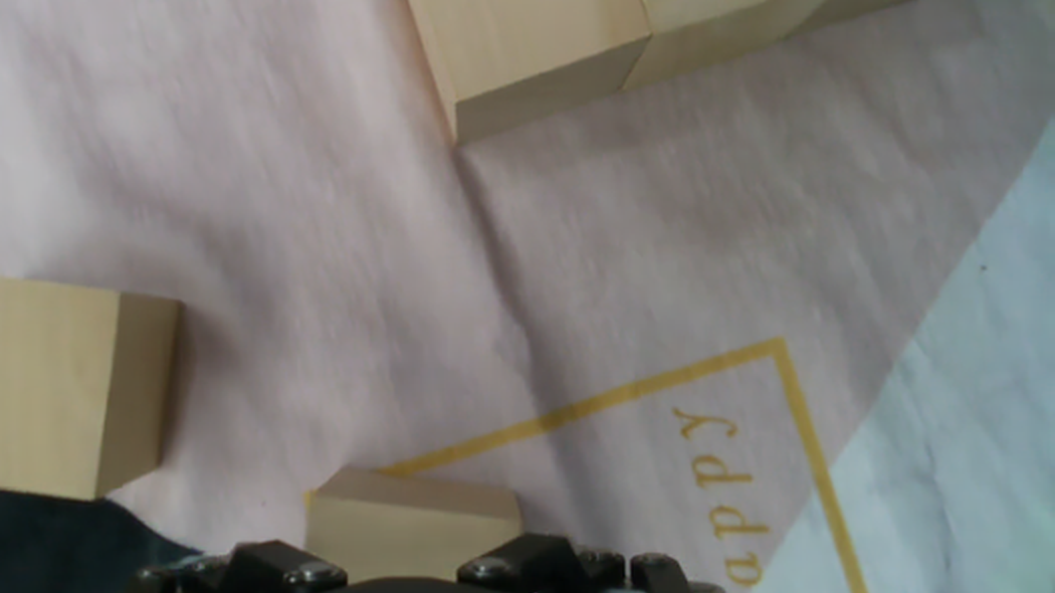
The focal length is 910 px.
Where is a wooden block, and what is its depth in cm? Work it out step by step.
Pixel: (43, 354)
Edges: (24, 491), (52, 284)
Apparent size = sqrt((52 - 24)^2 + (491 - 284)^2) = 209 px
Real size: about 5.9 cm
Depth = focal length * real size / apparent size = 910 * 5.9 / 209 = 25.7 cm
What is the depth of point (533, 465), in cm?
30.9
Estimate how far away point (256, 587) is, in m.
0.149
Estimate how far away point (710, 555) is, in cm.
30.6
